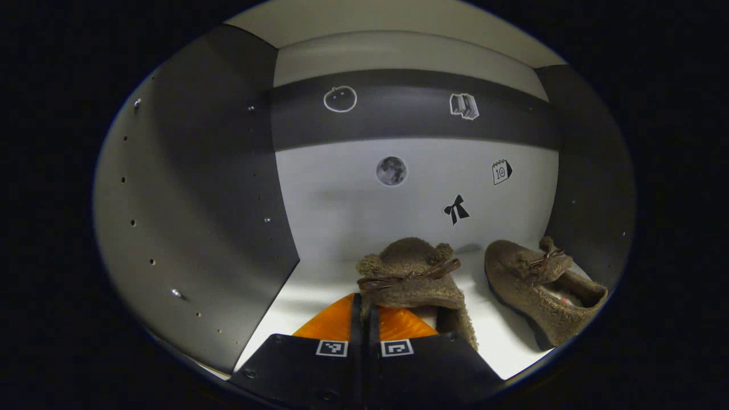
<question>Distance of the surface at [457, 278] from the lens in mm?</question>
<answer>218mm</answer>
<question>Where along the depth axis is the surface at [326, 226], counting from the camera in mm?</question>
<answer>265mm</answer>
<question>how far between the surface at [457, 278] and the surface at [389, 117]
(in mm)</question>
<answer>261mm</answer>
<question>Is the camera closer to the surface at [439, 274] than to the surface at [298, 196]?</question>
<answer>yes</answer>
